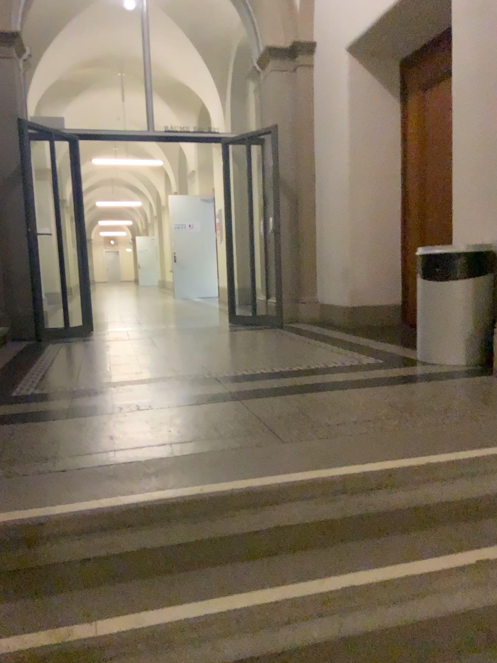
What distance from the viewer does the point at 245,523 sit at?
1.62 metres

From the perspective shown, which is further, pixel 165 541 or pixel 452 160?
pixel 452 160

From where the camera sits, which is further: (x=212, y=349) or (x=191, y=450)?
(x=212, y=349)

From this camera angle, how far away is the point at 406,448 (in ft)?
6.12

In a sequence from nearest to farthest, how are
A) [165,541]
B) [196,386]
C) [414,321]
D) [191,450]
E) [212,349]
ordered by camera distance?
[165,541], [191,450], [196,386], [414,321], [212,349]

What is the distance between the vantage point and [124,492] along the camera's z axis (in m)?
1.57

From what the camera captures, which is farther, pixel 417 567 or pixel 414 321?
pixel 414 321

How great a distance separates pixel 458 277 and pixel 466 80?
1.29 metres

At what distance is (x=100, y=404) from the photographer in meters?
2.62

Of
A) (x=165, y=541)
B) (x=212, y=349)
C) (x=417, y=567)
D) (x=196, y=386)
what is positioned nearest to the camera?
(x=417, y=567)

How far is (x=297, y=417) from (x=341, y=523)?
0.65 metres

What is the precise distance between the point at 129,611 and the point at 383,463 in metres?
0.86

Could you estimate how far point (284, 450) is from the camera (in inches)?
73.7

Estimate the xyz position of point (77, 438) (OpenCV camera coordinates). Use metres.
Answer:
(-0.65, 0.44, 2.10)

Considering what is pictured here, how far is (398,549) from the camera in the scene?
150 centimetres

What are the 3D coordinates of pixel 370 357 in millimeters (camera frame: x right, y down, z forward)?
(794, 215, 3535)

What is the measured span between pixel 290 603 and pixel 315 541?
0.27 metres

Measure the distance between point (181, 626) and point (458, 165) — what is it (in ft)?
10.9

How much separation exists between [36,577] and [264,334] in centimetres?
350

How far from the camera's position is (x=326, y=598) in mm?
1388

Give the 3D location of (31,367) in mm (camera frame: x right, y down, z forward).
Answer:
(-1469, 296, 3713)

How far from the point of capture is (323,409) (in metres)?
2.39

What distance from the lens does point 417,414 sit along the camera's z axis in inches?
89.1
